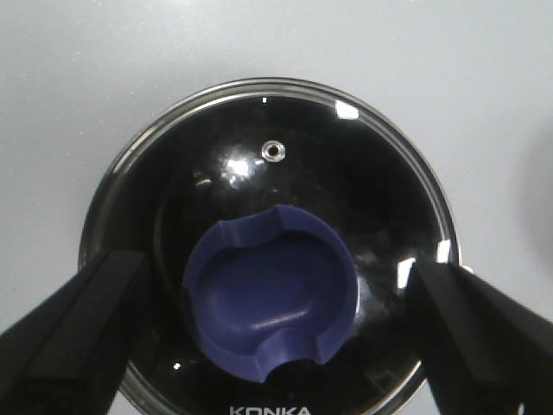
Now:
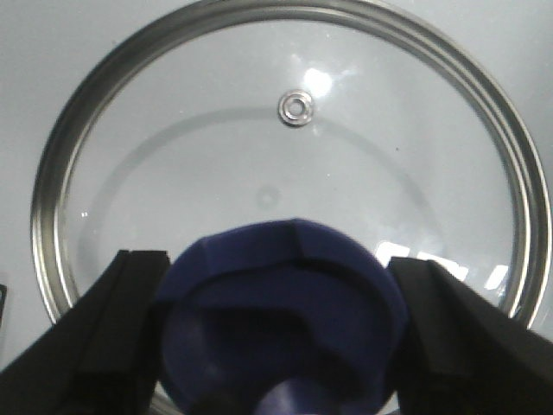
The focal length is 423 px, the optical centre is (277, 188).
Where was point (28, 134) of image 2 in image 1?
out of view
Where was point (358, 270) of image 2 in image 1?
on the gripper
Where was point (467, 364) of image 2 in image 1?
on the gripper
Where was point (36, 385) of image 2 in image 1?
on the gripper
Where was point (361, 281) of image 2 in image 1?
on the gripper
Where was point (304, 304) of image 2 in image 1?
moved
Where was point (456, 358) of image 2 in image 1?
on the gripper
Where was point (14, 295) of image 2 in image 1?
out of view
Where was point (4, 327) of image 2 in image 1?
out of view
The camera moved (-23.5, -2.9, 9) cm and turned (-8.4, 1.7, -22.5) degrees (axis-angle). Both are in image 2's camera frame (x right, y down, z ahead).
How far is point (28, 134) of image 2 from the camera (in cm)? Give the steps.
In image 1: out of view, so can't triangulate
Depth by eye ≈ 18.6 cm
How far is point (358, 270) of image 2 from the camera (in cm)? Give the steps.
In image 1: it moves with the camera, so can't triangulate
Depth by eye ≈ 8.0 cm
